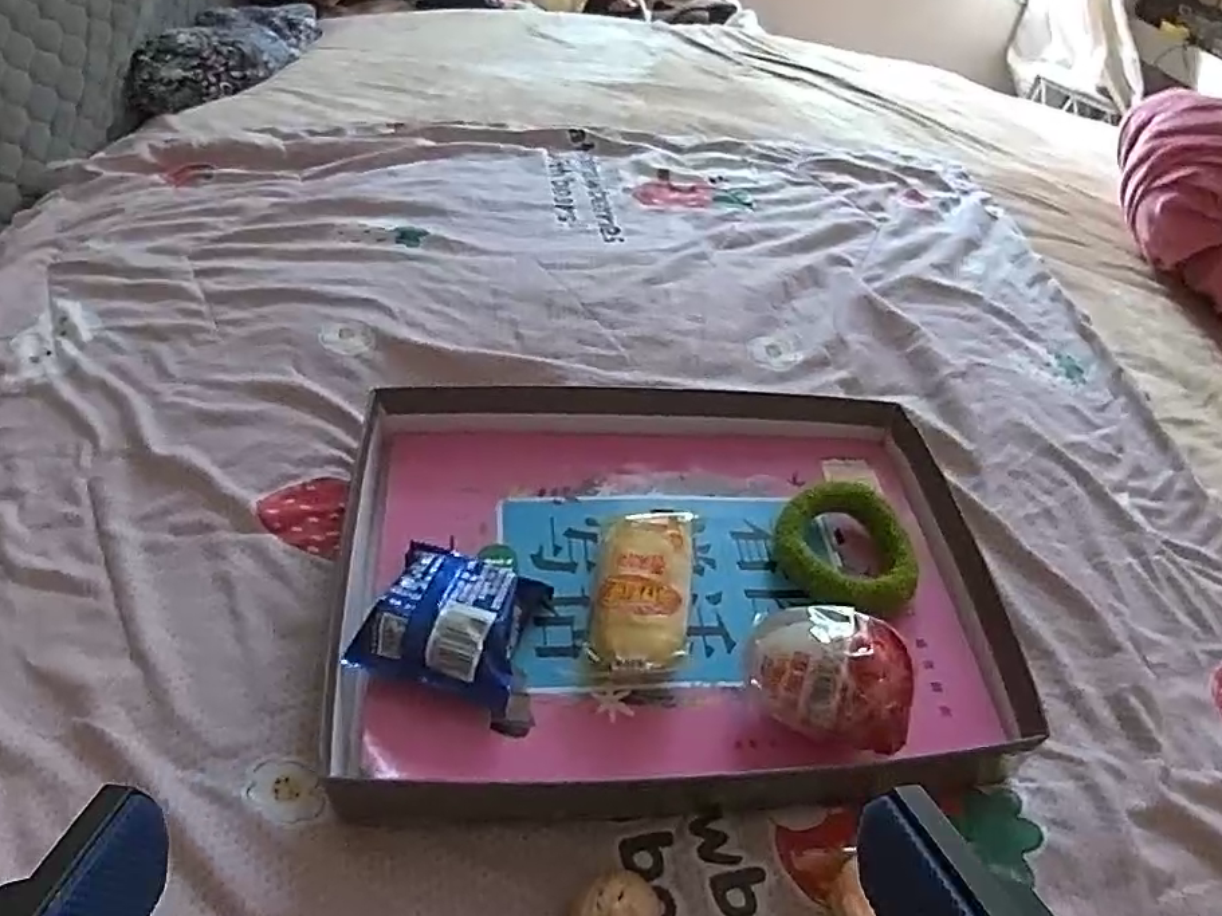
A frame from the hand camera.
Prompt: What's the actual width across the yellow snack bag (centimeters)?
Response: 4.2

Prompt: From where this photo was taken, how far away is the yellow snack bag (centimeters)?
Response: 36.3

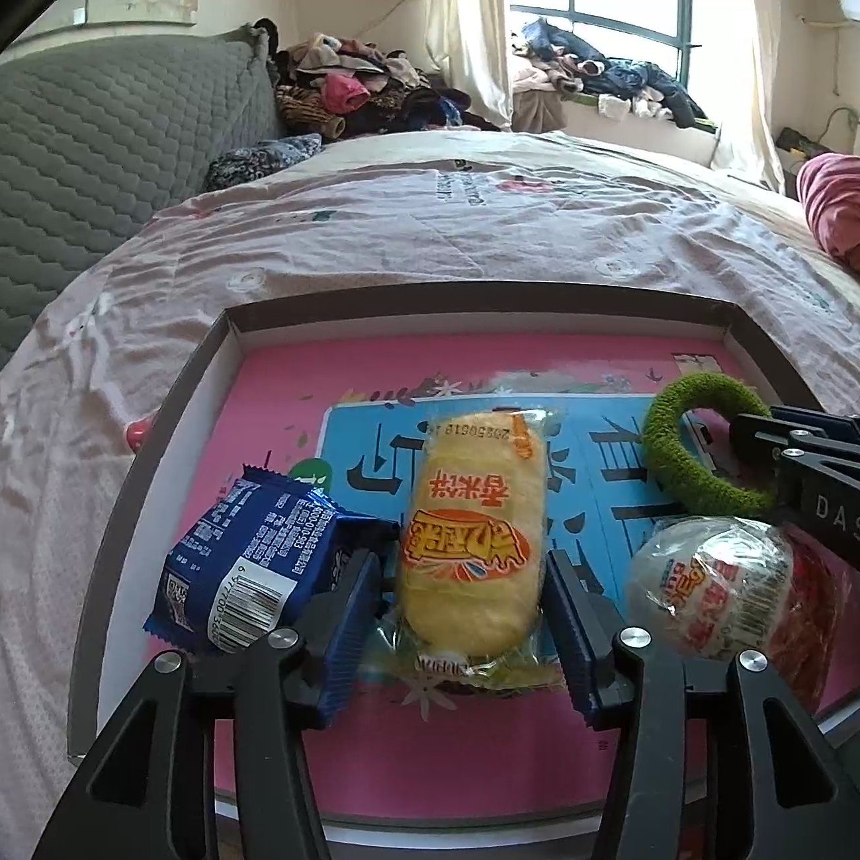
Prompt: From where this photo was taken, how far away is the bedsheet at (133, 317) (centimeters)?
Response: 25.1

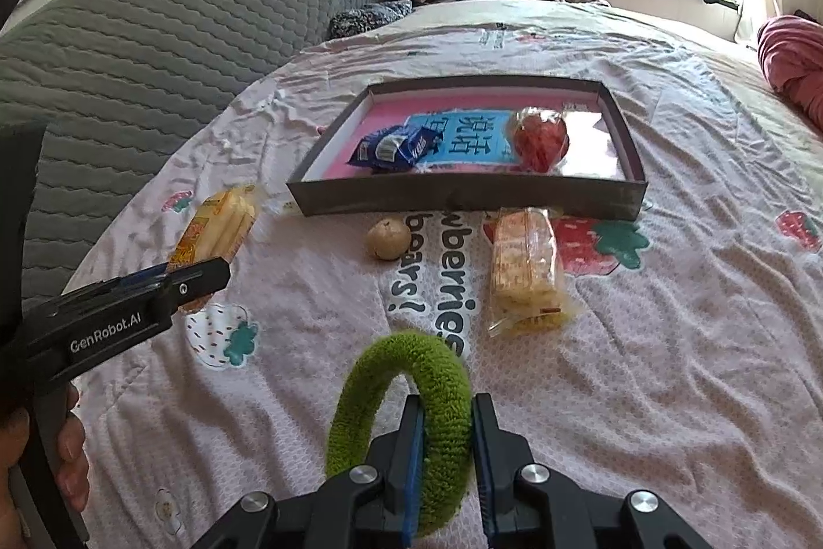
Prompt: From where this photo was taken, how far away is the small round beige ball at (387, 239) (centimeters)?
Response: 24.9

